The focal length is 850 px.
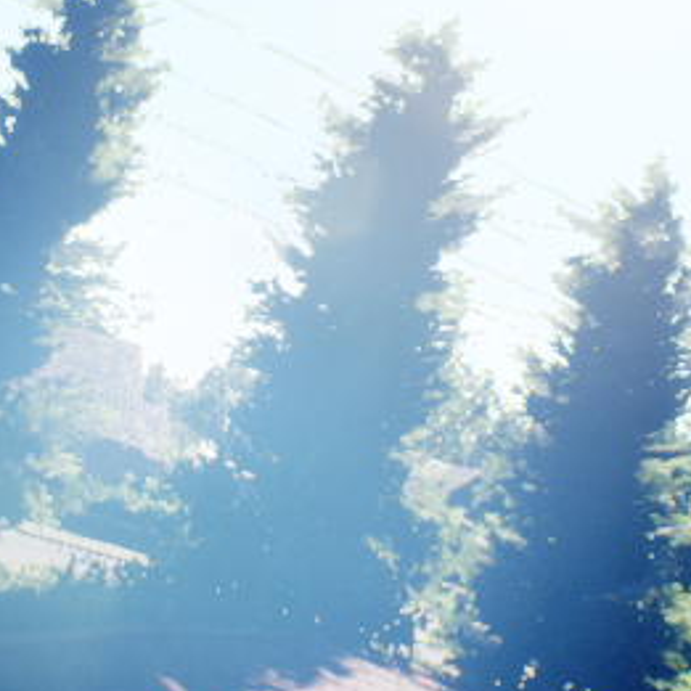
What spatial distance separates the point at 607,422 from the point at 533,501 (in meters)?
2.00

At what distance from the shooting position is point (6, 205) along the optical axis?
10980mm

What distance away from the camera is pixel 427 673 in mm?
12217

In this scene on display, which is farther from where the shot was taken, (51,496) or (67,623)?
(51,496)

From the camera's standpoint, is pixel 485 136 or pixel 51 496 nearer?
pixel 51 496

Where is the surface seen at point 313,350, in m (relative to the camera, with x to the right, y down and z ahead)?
(-0.63, 0.03, 14.29)

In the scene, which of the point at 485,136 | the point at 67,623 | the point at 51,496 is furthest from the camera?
the point at 485,136

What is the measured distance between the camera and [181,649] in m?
7.33

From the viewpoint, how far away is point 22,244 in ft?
37.2

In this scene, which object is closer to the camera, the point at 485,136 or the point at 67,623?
the point at 67,623

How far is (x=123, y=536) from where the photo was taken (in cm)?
2939

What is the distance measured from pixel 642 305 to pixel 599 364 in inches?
52.8

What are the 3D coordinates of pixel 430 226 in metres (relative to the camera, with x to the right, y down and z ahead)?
(1.34, -2.10, 14.68)

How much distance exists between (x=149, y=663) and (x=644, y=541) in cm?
1125

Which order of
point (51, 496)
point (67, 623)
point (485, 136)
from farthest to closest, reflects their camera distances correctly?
point (485, 136) → point (51, 496) → point (67, 623)

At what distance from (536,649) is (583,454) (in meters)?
3.54

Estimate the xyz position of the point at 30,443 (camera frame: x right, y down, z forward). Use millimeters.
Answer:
(-4184, 1260, 10778)

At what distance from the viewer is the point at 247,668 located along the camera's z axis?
7537mm

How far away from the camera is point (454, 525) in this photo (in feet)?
42.1

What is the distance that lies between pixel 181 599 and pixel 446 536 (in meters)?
4.85

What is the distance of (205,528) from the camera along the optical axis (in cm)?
1205

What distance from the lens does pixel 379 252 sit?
13742 millimetres

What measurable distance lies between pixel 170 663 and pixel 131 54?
8.59 meters
